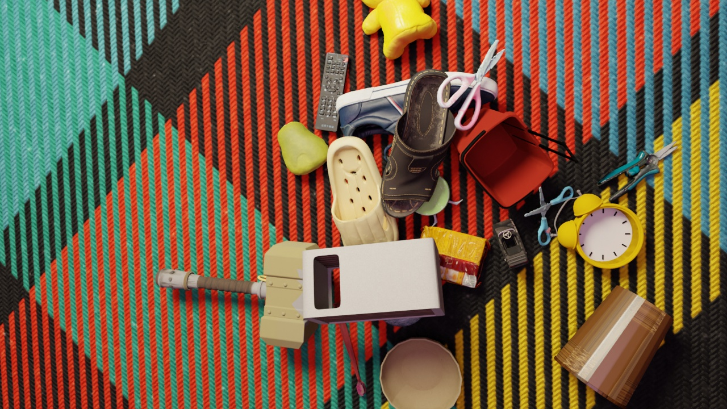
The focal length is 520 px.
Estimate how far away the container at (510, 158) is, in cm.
85.5
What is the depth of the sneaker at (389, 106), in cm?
94.4
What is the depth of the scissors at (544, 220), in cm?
92.1
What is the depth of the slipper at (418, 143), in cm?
88.0
